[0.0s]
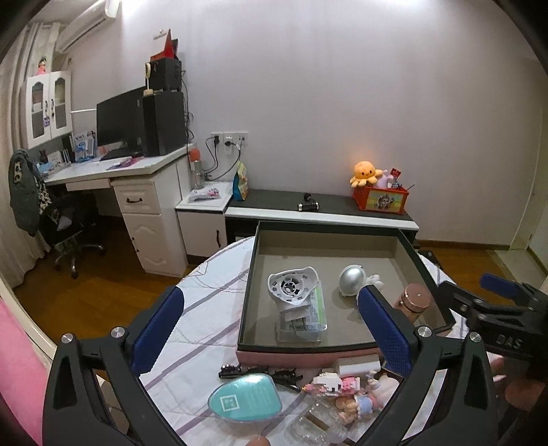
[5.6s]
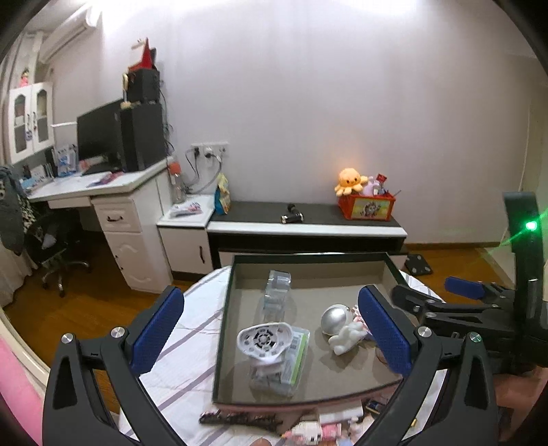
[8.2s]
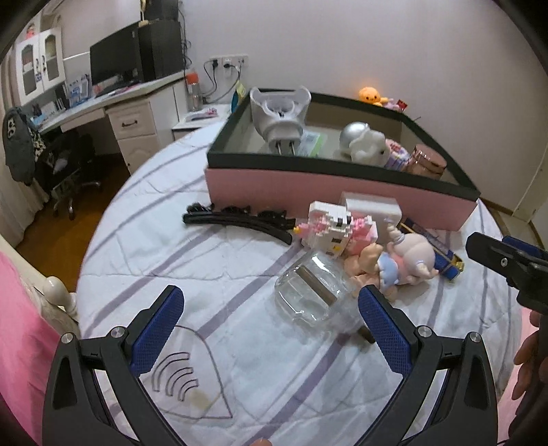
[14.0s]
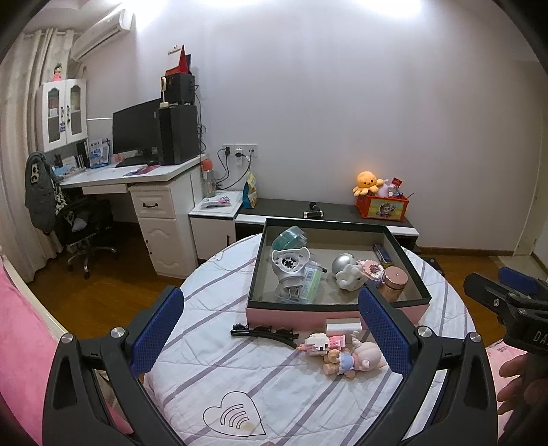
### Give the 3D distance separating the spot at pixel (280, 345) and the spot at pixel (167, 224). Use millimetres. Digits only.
1070

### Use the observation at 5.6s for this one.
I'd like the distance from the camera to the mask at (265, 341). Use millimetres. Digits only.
196

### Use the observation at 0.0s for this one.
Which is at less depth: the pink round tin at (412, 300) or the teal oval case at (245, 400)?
teal oval case

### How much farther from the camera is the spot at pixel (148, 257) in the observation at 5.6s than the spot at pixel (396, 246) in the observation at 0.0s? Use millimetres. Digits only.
644

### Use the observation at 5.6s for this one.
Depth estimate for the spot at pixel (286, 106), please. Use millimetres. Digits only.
1113

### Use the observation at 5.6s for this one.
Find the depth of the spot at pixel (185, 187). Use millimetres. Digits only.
1349

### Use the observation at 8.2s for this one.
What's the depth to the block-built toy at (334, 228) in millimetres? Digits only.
129

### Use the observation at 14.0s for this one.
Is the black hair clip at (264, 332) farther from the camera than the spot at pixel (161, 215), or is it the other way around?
spot at pixel (161, 215)

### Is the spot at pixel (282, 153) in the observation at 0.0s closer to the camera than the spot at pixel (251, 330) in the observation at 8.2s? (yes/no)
no

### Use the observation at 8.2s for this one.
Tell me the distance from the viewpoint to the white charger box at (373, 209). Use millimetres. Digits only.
144

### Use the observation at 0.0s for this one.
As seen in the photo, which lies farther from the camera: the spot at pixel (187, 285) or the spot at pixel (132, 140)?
spot at pixel (132, 140)

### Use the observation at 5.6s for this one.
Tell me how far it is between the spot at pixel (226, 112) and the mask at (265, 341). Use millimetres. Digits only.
1261

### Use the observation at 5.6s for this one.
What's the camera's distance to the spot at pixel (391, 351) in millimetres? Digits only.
64

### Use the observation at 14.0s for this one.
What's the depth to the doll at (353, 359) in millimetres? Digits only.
210

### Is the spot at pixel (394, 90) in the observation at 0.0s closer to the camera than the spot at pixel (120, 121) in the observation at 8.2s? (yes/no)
no

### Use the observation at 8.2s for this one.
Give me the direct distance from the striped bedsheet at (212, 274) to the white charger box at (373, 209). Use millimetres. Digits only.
126

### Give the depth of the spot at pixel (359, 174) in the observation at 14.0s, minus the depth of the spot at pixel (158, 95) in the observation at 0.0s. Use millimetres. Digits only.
431

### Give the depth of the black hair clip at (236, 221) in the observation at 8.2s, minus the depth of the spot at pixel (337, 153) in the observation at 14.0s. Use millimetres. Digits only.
-1162

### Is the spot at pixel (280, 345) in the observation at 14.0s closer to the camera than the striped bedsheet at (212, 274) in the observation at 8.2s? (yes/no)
no

